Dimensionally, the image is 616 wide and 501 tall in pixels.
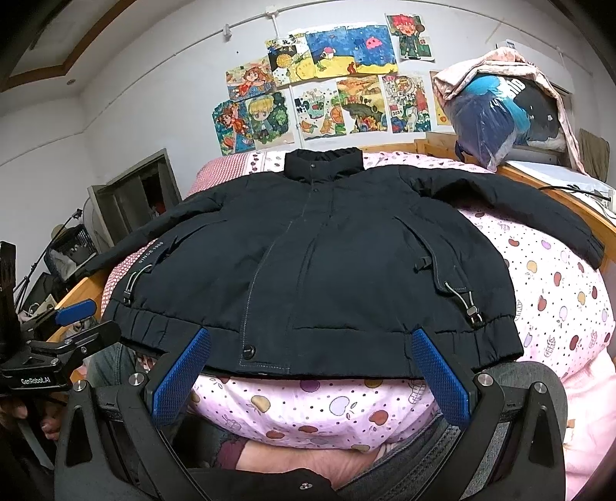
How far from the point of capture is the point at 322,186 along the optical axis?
580 millimetres

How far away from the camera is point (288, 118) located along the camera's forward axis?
1.191m

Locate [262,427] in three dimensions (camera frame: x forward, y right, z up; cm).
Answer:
(20.6, -5.0, -17.7)

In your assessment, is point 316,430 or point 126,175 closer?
point 316,430

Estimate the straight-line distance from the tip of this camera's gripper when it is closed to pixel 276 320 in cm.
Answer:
9.2

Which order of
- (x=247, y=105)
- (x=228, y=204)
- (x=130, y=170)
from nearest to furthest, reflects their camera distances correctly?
(x=228, y=204) < (x=247, y=105) < (x=130, y=170)

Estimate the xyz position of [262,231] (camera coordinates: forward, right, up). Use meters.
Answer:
(0.350, -0.071, 0.047)

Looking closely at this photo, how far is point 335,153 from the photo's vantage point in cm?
63.6

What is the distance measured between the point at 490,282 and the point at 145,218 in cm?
236.2

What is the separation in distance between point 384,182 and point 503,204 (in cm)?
29.6

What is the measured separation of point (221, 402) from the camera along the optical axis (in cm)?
21.9

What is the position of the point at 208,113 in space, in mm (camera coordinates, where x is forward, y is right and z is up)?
(1211, -646, 953)

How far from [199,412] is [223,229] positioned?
0.259 meters

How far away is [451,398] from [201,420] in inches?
11.69

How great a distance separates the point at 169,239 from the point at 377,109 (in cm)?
126.8

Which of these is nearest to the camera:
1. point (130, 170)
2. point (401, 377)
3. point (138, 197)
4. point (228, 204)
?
point (401, 377)

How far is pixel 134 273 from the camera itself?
0.266 meters

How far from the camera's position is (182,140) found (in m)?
1.321

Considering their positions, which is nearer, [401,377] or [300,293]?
[401,377]

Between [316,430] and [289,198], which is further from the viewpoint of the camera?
[289,198]

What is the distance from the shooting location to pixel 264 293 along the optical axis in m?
0.236

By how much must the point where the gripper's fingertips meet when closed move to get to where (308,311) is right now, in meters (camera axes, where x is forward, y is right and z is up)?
(0.084, -0.002, -0.008)

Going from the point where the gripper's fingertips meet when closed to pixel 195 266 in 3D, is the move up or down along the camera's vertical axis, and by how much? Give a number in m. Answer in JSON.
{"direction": "up", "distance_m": 0.031}

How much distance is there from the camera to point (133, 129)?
4.194 feet

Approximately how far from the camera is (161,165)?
1.438m

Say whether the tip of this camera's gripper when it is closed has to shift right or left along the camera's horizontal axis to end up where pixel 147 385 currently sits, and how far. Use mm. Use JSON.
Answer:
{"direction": "left", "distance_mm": 58}

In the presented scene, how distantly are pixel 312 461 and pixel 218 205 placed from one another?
1.765ft
